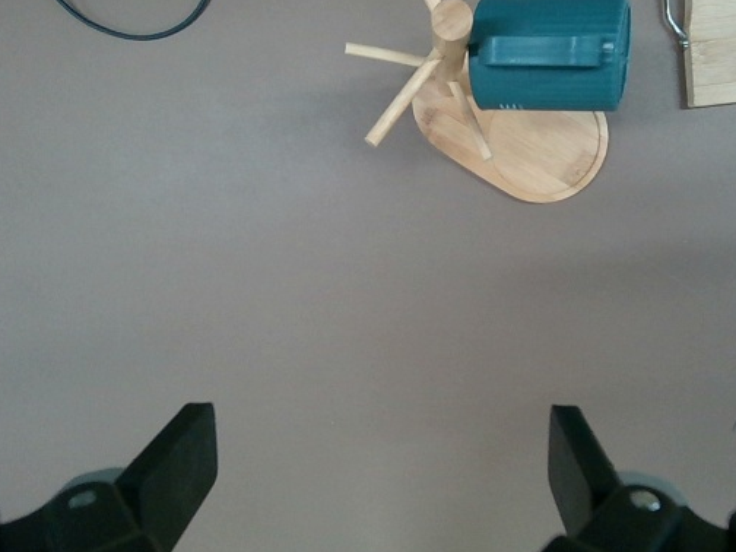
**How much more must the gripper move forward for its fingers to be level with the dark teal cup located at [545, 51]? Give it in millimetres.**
193 millimetres

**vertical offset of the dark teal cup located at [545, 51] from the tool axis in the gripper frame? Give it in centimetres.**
up by 15.1 centimetres

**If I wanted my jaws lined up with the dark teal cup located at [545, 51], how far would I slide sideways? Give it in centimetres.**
right by 8.7 centimetres

